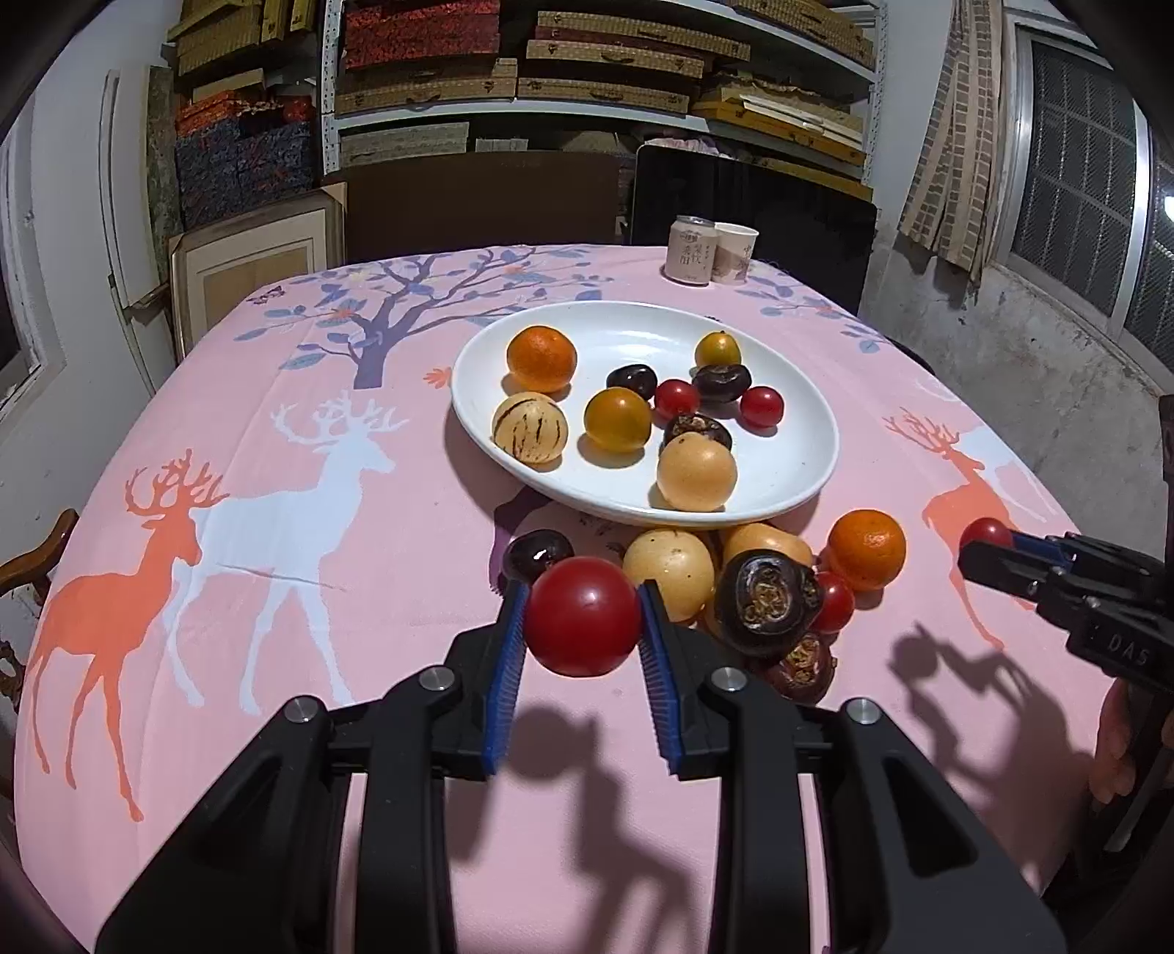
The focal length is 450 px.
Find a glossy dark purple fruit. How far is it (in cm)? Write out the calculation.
Pixel: (536, 551)
Edges: (505, 574), (562, 534)
Size in pixels = √((562 - 505)² + (574 - 534)²) = 70 px
Actual size ≈ 3.1 cm
Depth = focal length × actual size / size in pixels = 450 × 3.1 / 70 = 19.9 cm
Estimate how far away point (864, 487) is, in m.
0.28
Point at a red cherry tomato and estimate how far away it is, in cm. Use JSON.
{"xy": [580, 627], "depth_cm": 10.3}
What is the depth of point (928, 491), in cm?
27.9
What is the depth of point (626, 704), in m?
0.17
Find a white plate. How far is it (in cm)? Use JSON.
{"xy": [784, 468], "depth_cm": 26.8}
